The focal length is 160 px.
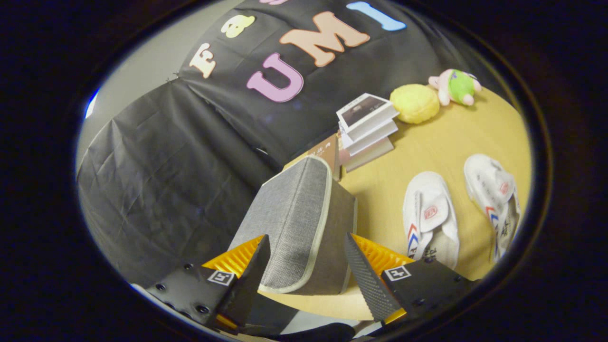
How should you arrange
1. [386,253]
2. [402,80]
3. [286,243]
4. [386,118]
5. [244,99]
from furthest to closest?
[244,99], [402,80], [386,118], [286,243], [386,253]

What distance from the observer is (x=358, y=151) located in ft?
1.433

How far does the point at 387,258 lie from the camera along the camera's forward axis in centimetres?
9.0

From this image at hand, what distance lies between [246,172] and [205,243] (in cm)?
58.7

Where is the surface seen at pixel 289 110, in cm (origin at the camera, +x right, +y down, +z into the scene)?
(-10.8, -44.8, 83.3)

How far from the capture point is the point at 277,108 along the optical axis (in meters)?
0.835

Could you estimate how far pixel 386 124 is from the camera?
1.203ft

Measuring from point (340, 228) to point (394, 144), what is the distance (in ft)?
1.055

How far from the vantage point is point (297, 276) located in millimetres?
144

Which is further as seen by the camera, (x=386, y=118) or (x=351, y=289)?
(x=386, y=118)

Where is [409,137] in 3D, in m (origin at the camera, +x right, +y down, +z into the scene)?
(0.294, -0.131, 0.368)

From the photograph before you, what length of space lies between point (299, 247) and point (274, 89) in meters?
0.895

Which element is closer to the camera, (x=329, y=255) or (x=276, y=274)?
(x=276, y=274)

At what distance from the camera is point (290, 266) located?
0.153 meters

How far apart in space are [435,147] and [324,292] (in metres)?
0.419

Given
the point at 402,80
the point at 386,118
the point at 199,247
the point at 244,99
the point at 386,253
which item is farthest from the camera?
the point at 244,99

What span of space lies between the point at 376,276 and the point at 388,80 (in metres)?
0.833

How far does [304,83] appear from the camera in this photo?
26.81 inches

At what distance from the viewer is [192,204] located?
0.693 m

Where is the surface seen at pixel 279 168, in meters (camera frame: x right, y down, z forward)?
(-0.206, -0.068, 1.113)

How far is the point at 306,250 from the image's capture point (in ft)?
0.564

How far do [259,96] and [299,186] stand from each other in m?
0.844

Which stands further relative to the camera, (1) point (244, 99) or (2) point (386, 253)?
(1) point (244, 99)
